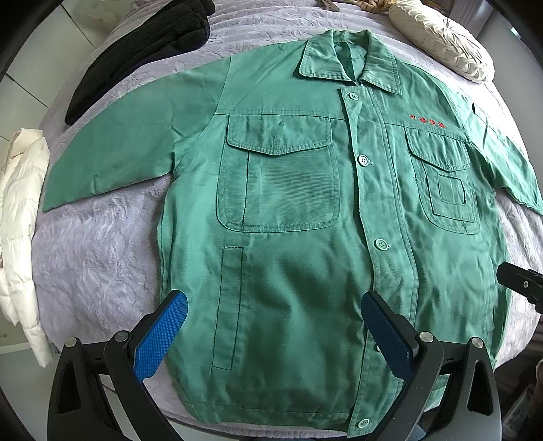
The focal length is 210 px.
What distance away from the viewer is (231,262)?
0.203m

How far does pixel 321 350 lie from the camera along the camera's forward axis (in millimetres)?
169

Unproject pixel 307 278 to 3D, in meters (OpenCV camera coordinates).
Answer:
(0.033, 0.044, 0.186)

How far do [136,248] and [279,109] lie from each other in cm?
25.5

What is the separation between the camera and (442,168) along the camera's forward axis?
0.698 ft

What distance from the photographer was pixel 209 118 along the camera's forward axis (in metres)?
0.241

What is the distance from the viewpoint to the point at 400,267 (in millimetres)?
173

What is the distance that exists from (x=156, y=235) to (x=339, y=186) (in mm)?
221

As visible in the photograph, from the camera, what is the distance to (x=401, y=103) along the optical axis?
0.228 meters

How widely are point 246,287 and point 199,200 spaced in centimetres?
10.4

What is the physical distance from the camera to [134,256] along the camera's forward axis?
21.9 cm

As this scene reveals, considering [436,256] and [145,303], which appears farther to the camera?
[145,303]

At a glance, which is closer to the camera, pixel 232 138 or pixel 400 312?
pixel 400 312

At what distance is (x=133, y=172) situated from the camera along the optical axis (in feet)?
0.754

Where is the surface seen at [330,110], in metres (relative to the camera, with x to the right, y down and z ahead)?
(0.077, -0.158, 0.236)

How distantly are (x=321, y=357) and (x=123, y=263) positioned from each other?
253mm
